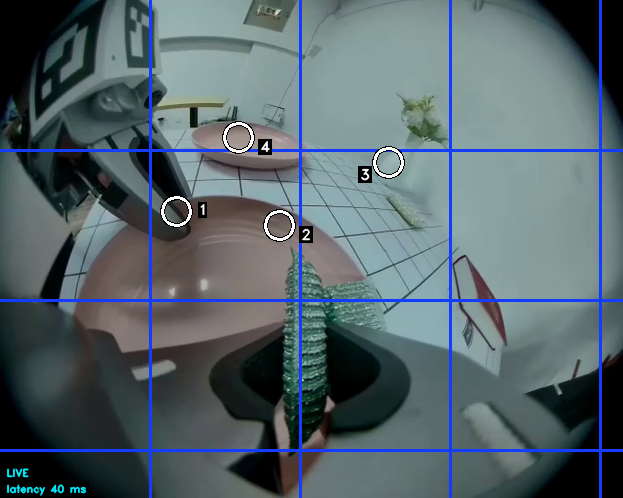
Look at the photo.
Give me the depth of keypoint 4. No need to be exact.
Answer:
Its depth is about 29 cm.
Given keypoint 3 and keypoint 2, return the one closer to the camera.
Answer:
keypoint 2
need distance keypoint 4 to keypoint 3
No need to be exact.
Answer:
I get 46 cm.
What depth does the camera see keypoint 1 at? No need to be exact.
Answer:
It's 9 cm away.
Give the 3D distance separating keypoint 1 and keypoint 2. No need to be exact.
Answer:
It's about 9 cm.
